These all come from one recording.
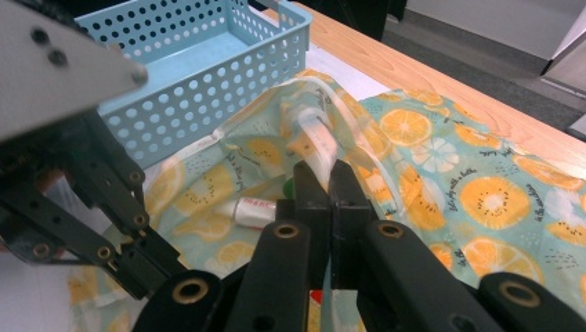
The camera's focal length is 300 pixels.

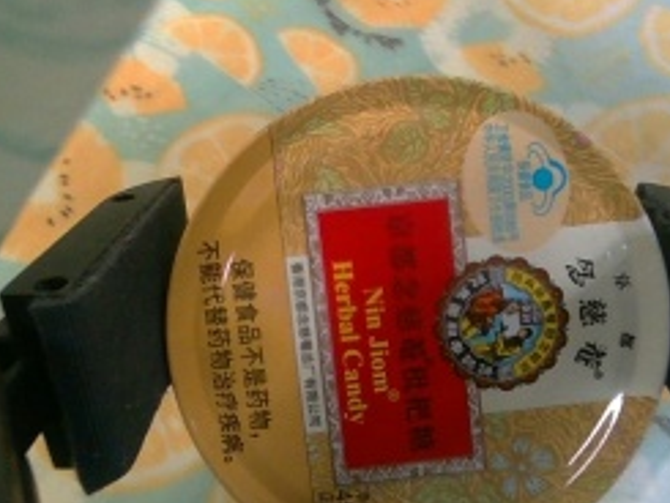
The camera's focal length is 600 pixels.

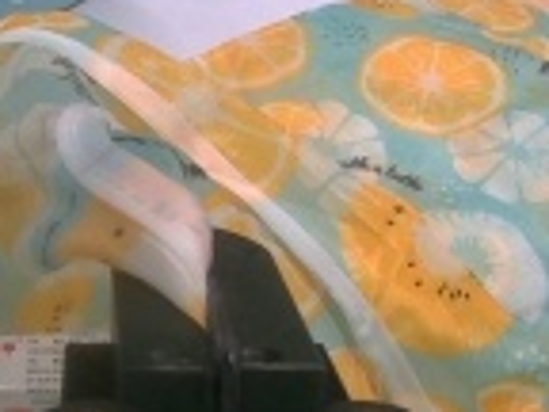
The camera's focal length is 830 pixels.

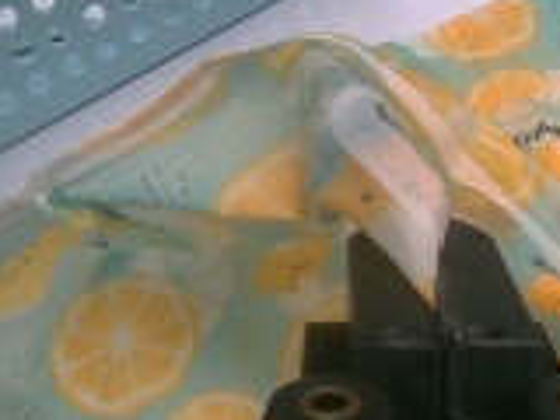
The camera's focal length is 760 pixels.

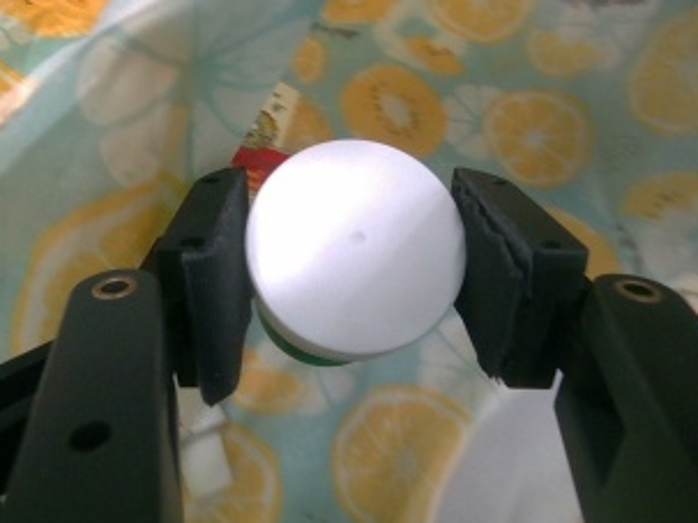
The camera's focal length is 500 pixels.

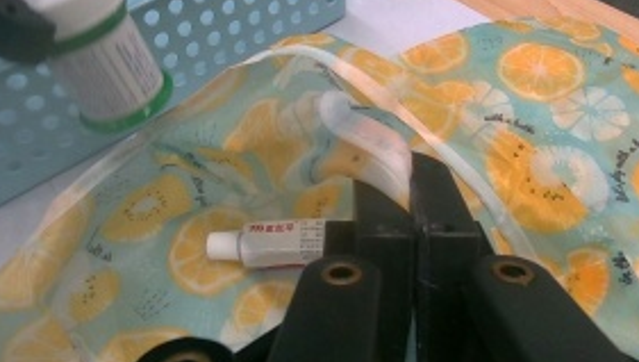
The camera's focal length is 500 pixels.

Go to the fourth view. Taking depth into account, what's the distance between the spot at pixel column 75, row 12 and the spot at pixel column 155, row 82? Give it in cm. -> Roughly 4.8 cm
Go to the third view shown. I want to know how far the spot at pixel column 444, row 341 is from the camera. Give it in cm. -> Roughly 25.0 cm
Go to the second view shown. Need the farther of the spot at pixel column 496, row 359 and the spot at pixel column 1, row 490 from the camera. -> The spot at pixel column 496, row 359
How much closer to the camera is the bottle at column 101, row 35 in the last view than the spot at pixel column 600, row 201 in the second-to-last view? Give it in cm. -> 5.2 cm
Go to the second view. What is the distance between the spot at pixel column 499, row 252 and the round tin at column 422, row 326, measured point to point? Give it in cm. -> Roughly 1.3 cm
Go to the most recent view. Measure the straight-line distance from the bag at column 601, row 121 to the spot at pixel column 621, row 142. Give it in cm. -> Roughly 1.7 cm
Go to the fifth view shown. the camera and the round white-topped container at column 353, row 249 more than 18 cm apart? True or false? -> False
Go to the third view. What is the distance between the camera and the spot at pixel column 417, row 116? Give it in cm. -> Roughly 31.3 cm
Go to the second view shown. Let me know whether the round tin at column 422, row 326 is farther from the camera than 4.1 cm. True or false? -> True
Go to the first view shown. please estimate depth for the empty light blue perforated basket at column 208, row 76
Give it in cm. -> Roughly 28.0 cm
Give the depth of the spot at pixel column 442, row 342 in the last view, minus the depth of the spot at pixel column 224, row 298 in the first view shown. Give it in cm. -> 2.3 cm
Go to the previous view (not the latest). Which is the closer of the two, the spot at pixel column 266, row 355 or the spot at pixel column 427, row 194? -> The spot at pixel column 427, row 194
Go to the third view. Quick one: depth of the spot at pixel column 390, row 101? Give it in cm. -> Roughly 31.7 cm
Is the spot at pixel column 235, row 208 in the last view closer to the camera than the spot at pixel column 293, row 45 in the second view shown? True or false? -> False
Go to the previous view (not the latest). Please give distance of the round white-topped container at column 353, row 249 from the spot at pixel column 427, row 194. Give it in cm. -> Roughly 1.8 cm
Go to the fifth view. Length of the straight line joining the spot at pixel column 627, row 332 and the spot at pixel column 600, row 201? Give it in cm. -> Roughly 17.8 cm
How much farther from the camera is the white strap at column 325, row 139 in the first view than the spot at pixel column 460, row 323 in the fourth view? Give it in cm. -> 3.4 cm
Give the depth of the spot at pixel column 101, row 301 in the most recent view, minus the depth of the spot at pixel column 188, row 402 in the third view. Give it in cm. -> 15.9 cm
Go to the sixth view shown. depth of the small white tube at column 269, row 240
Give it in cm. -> Roughly 23.6 cm
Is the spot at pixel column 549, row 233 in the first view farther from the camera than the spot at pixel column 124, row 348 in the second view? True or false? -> True
